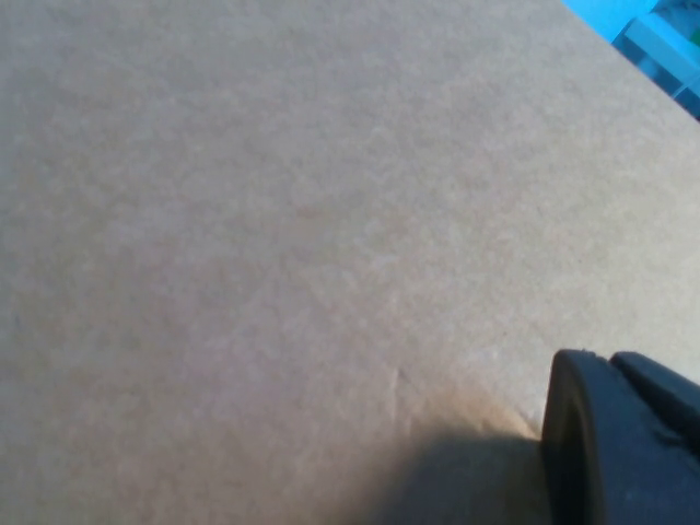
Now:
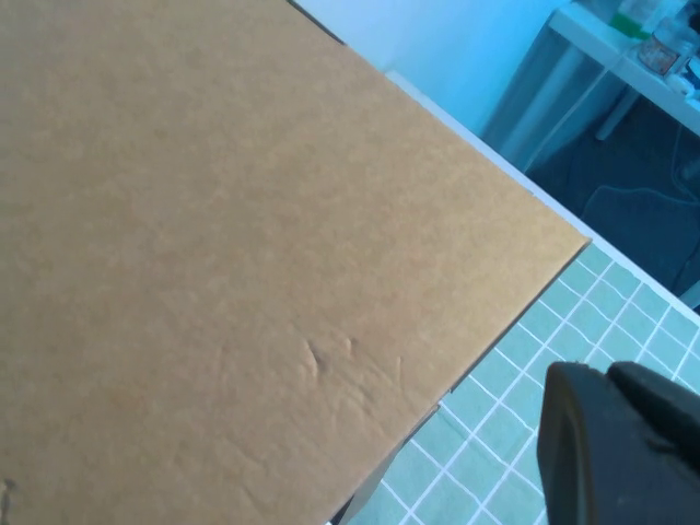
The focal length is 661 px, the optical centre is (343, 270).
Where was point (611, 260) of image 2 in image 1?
out of view
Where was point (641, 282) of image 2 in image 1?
out of view
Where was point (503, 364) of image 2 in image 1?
hidden
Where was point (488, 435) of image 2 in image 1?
hidden
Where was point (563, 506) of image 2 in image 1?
on the gripper
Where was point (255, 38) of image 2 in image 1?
out of view
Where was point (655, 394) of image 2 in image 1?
on the gripper
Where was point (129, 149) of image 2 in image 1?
out of view
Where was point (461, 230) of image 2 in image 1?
out of view
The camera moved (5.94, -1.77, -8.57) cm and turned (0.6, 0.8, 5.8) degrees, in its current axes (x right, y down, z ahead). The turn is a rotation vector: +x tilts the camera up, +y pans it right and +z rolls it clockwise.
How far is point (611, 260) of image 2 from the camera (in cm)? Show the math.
Same point in image 1: out of view, so can't triangulate
Depth: about 72.6 cm
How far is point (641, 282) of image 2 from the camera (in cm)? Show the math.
Same point in image 1: out of view, so can't triangulate
Depth: about 72.0 cm
